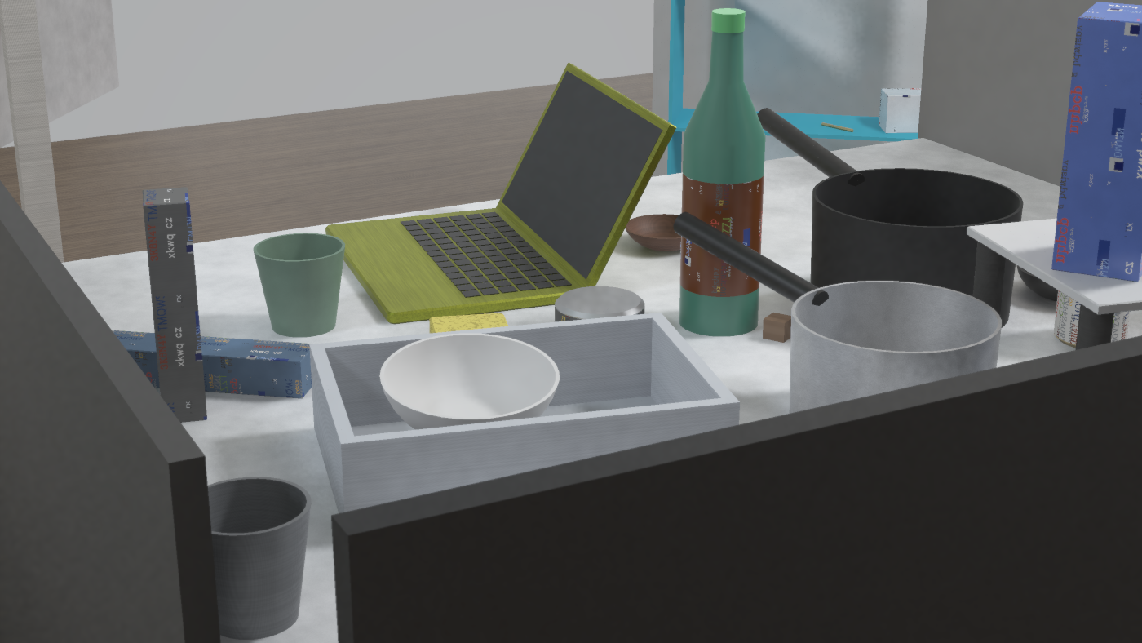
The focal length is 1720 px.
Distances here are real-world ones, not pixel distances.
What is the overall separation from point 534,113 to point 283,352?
4541 millimetres

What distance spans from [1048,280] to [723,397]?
0.924 feet

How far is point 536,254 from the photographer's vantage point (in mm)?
1817

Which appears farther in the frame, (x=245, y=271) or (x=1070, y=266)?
(x=245, y=271)

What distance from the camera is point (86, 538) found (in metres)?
1.200

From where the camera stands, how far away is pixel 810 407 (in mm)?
1396

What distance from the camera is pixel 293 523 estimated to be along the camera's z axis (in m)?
1.094

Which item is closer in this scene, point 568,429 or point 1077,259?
point 568,429

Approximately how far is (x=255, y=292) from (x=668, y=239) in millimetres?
438

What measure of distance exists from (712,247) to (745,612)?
0.766 m

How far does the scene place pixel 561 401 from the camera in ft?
4.813

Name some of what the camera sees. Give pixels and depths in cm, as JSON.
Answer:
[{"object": "laptop", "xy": [531, 222], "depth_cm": 188.0}, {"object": "box", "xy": [174, 301], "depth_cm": 140.3}]

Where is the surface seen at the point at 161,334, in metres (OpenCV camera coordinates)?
(-0.335, 0.010, 1.410)

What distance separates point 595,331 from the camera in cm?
145.3

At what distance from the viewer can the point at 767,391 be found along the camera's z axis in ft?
4.936

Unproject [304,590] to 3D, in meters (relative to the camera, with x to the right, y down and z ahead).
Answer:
(-0.182, 0.184, 1.178)

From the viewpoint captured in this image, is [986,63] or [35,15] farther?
[35,15]

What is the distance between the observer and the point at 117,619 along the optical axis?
3.748 feet
